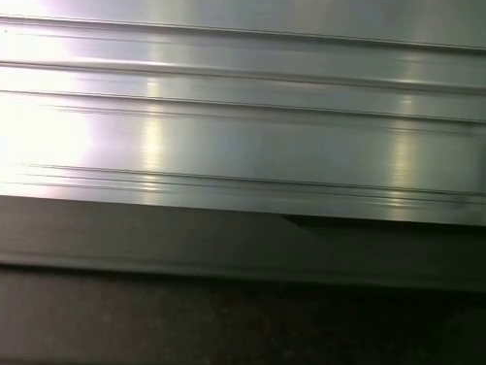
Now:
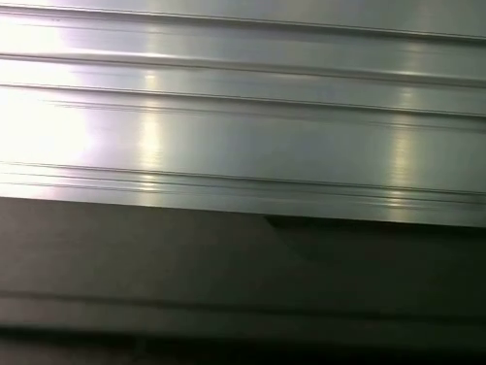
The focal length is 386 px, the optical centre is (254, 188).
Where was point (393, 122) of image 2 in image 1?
[393, 130]
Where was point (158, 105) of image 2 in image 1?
[161, 110]
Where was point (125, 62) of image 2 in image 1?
[130, 70]
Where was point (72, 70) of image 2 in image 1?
[74, 77]
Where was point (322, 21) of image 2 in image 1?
[325, 32]
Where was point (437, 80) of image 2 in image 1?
[435, 89]
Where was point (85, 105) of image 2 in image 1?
[89, 112]
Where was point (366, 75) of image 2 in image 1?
[367, 84]
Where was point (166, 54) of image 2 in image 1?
[171, 63]
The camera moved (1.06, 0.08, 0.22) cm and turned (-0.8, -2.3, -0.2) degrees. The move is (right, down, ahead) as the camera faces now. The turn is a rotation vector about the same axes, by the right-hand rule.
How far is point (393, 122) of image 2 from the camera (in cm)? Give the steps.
In image 1: (393, 130)
Lens distortion: small
Without the rotation = (393, 130) rotated by (0.8, 2.3, 0.2) degrees = (411, 124)
Parallax in x = 411 − 393 = 18 px
Pixels from centre = 411 − 254 = 157 px
Depth = (focal length × move right − pixels from centre × move ahead) ÷ parallax = (386 × 1.06 − 157 × 0.22) ÷ 18 = (409.16 − 34.54) ÷ 18 = 374.62 ÷ 18 = 20.8 cm
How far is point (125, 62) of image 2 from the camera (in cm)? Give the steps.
In image 1: (130, 70)
Lens distortion: small
Without the rotation = (130, 70) rotated by (0.8, 2.3, 0.2) degrees = (147, 65)
Parallax in x = 147 − 125 = 22 px
Pixels from centre = 147 − 254 = -107 px
Depth = (focal length × move right − pixels from centre × move ahead) ÷ parallax = (386 × 1.06 − (-107) × 0.22) ÷ 22 = (409.16 − (-23.54)) ÷ 22 = 432.7 ÷ 22 = 19.7 cm
